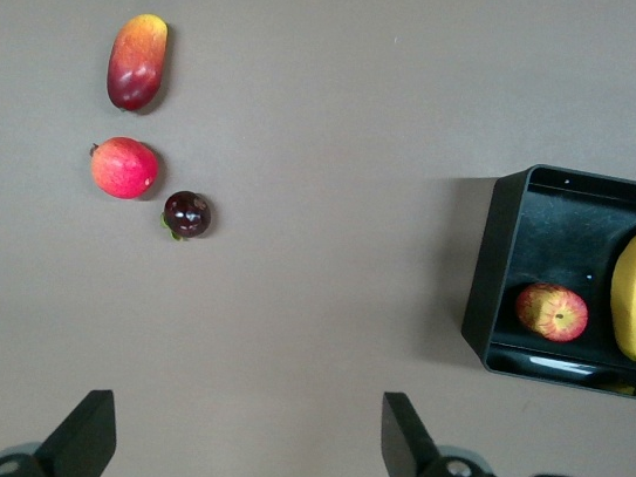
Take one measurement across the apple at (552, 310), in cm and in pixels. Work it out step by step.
Actual span ≈ 6.6 cm
Edges: (540, 335), (564, 287)
Apparent span = √((564 - 540)² + (335 - 287)²) = 54 px
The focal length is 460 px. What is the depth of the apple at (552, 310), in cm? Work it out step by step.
Distance = focal length · actual span / apparent span = 460 · 6.6 / 54 = 56.2 cm
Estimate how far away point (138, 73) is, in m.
0.553
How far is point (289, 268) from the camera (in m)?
0.621
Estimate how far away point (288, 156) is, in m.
0.605
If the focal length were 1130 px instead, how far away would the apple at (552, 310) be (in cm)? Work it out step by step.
Distance = focal length · actual span / apparent span = 1130 · 6.6 / 54 = 138.1 cm
